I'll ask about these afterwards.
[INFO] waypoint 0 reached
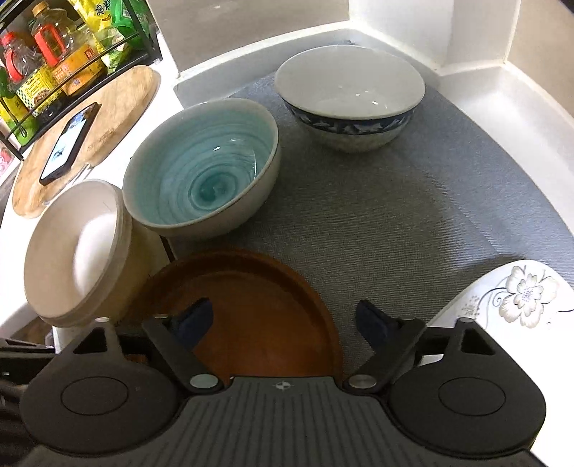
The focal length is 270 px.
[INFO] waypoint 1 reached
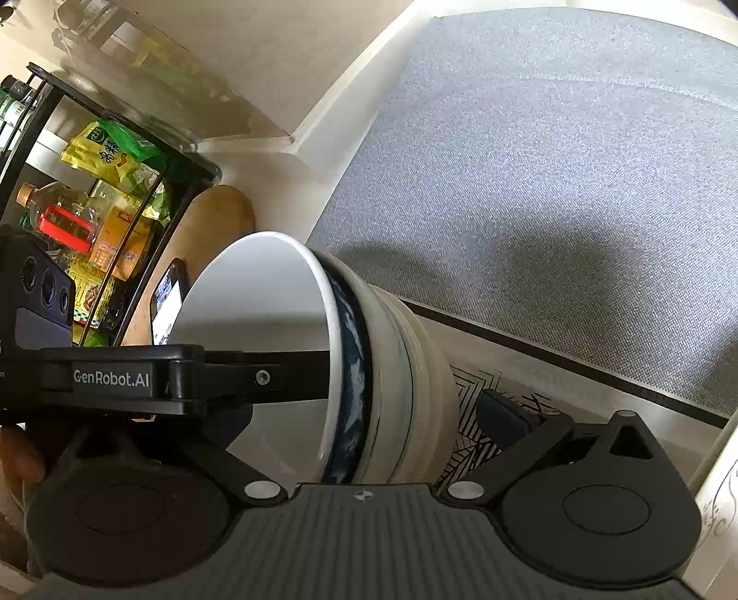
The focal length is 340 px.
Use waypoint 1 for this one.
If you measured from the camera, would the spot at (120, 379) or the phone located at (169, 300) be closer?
spot at (120, 379)
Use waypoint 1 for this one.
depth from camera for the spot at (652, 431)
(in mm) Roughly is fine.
98
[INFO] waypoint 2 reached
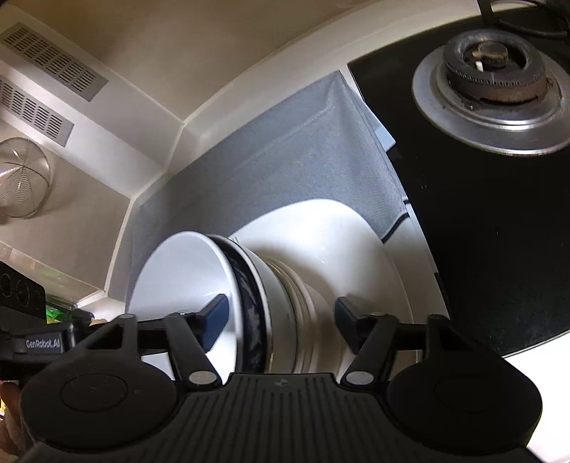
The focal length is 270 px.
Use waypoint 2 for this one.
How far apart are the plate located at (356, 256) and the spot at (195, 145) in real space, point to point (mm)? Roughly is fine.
484
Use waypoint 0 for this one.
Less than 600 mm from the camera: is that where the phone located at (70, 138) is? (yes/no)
yes
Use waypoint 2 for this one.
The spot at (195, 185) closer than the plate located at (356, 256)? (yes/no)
no
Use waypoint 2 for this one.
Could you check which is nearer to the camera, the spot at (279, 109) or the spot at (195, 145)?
spot at (279, 109)
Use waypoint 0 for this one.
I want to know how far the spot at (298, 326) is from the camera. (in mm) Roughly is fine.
165
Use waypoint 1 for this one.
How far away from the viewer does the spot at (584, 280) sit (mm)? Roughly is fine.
138
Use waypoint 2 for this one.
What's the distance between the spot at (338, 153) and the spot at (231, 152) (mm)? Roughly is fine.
197
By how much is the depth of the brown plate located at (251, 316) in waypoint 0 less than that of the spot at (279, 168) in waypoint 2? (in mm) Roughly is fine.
128
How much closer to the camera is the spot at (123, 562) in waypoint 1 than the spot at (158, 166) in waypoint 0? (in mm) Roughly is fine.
172
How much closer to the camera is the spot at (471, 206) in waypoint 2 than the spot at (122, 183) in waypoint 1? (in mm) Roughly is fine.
235
